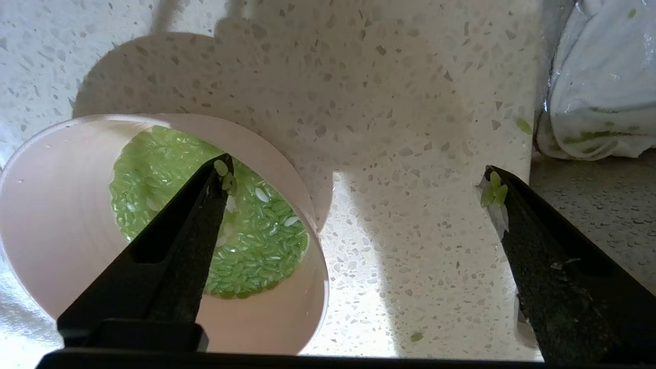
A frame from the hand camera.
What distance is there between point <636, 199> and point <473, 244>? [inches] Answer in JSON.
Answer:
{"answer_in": 8.7}
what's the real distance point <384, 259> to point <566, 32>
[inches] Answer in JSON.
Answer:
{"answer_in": 10.8}
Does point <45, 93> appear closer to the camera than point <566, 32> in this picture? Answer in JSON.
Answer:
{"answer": true}
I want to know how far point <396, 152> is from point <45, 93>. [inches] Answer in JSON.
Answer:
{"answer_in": 5.8}
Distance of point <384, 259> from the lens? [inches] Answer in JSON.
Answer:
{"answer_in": 6.2}
